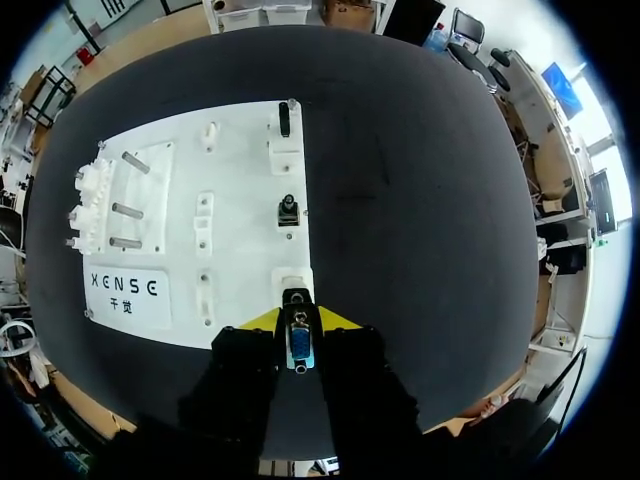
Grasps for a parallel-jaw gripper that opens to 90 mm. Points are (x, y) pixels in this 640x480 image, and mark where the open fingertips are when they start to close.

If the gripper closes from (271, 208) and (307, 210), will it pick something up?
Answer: Yes

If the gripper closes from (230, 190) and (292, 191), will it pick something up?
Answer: No

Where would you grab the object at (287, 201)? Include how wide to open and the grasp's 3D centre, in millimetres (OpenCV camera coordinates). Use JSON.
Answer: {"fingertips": [[266, 214], [311, 215]], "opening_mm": 38, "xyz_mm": [-16, -16, 178]}

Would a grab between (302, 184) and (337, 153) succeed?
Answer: No

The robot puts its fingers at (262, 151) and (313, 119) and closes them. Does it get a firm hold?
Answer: Yes

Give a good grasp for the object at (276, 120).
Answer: [[259, 125], [309, 136]]

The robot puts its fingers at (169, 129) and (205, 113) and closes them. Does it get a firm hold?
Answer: No

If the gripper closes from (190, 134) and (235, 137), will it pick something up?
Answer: Yes

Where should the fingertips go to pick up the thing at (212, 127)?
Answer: [[196, 140], [226, 137]]

